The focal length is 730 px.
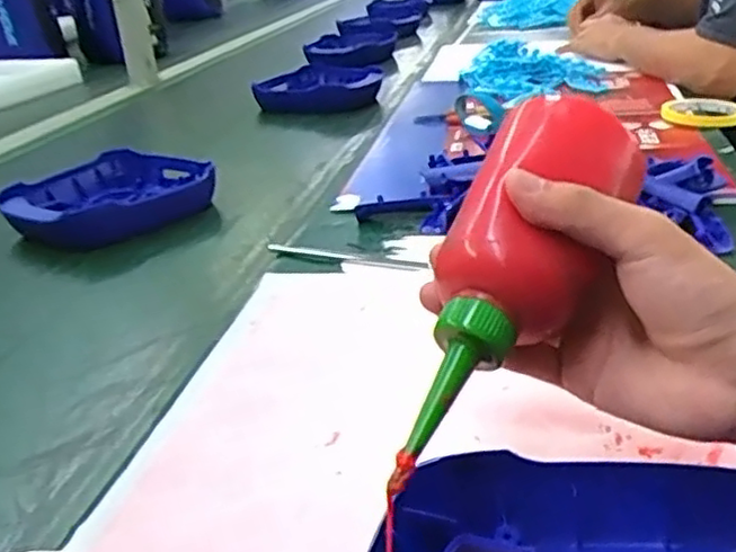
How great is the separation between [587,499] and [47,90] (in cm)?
140.4

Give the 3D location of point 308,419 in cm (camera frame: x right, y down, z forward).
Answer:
(-3.3, 7.9, 40.4)

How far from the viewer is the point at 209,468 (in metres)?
0.371

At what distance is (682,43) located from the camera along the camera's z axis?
1.002 meters

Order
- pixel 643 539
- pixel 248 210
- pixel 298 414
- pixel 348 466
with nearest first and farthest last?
pixel 643 539 → pixel 348 466 → pixel 298 414 → pixel 248 210

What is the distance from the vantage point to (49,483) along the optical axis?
40.4 cm

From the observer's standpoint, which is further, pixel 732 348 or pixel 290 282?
pixel 290 282

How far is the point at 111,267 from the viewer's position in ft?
2.190

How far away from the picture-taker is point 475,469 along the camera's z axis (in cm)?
30.0

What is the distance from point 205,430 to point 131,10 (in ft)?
3.805

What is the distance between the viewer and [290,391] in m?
0.432

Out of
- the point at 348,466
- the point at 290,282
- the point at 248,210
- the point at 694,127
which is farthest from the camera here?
the point at 694,127

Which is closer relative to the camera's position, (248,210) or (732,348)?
(732,348)

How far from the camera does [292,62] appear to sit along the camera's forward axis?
195.4 cm

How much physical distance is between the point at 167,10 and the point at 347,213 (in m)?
1.857

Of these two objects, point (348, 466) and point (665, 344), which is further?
point (348, 466)

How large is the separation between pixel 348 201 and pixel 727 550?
48.2cm

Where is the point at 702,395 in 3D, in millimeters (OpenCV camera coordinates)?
(122, 44, 262)

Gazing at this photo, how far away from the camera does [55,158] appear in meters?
1.135

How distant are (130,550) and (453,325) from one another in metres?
0.178

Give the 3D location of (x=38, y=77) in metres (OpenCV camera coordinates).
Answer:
(-0.621, -0.376, 1.422)

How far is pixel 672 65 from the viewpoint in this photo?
1011mm

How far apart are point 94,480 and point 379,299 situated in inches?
8.57
